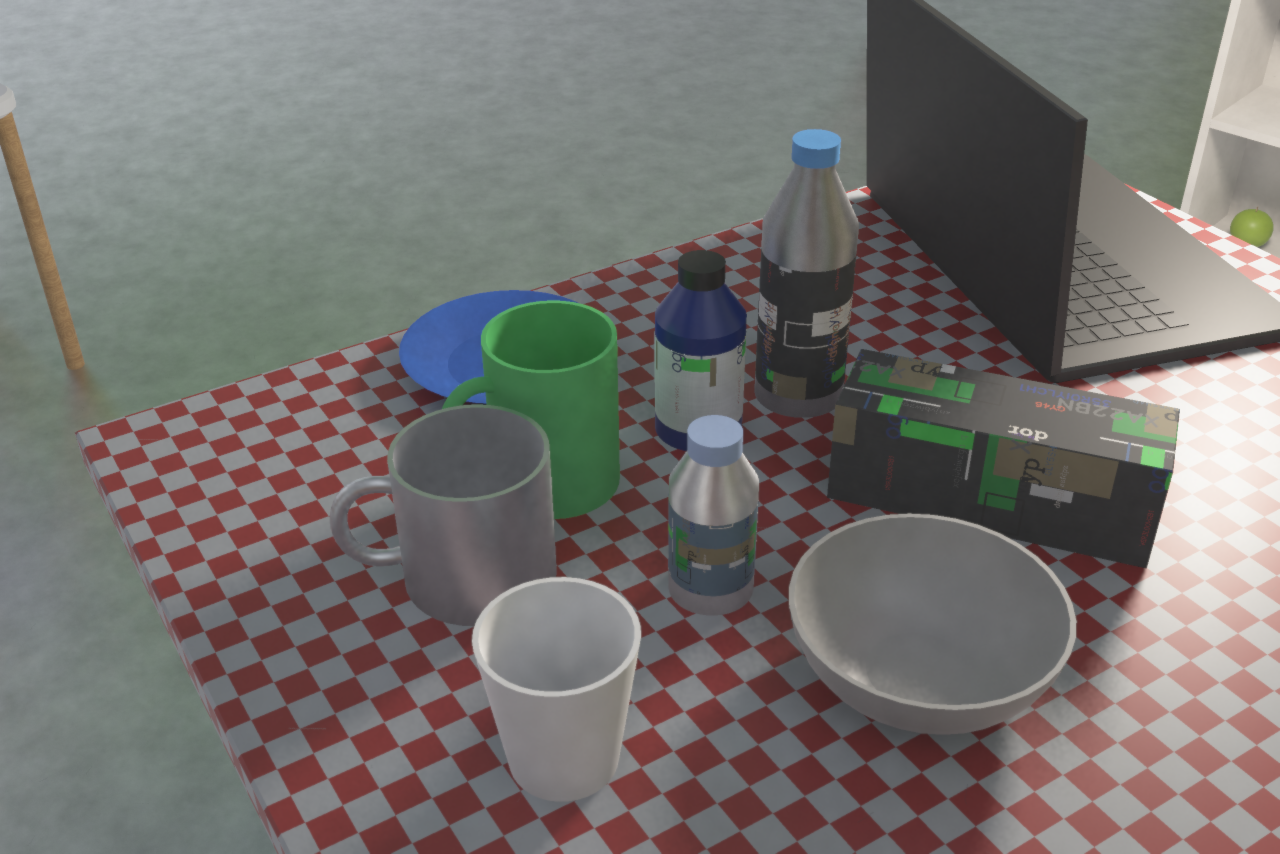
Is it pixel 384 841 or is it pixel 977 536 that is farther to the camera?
pixel 977 536

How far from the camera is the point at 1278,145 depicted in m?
2.272

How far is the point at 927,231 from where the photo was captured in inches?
44.01

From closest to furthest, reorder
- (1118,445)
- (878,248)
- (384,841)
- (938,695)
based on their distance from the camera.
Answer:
(384,841)
(938,695)
(1118,445)
(878,248)

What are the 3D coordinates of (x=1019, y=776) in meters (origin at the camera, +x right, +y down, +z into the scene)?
(0.191, 0.176, 0.698)

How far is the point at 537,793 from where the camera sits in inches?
27.06

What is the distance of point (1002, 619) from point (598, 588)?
0.236 m

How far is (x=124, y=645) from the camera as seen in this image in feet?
5.654

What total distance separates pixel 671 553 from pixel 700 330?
0.156 m

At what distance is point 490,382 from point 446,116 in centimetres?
233.1

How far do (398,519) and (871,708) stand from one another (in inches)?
10.98

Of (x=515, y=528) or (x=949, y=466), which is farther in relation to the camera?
(x=949, y=466)

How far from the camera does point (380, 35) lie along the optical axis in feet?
11.301

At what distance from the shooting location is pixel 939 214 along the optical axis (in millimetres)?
1087

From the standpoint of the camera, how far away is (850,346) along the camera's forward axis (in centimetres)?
102.5

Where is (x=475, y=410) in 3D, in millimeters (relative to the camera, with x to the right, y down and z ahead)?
(-96, -10, 807)

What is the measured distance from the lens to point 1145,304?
1045mm
